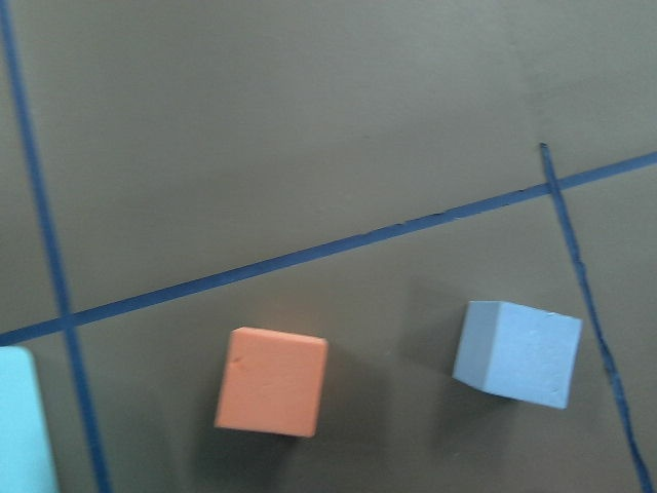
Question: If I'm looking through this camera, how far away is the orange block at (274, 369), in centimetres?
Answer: 31.2 cm

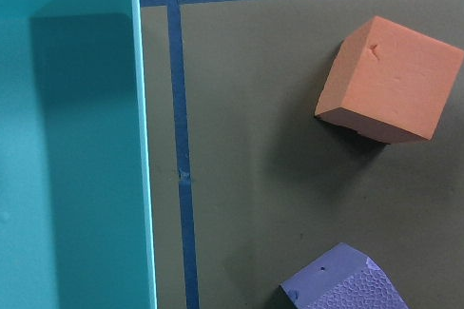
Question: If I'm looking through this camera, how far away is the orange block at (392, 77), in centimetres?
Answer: 28.0 cm

